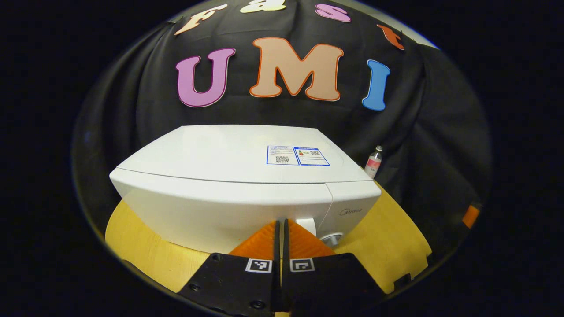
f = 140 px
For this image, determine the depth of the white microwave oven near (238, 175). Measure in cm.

13.9 cm

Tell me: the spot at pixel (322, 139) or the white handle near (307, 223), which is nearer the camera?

The white handle near (307, 223)

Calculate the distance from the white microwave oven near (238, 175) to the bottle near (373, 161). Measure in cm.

50.4 cm

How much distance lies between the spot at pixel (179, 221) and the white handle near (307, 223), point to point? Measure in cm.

15.8 cm

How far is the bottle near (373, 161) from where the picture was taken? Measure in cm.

45.2 cm

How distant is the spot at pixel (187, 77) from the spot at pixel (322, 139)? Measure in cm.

63.7 cm

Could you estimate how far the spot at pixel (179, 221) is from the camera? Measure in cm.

12.9 cm

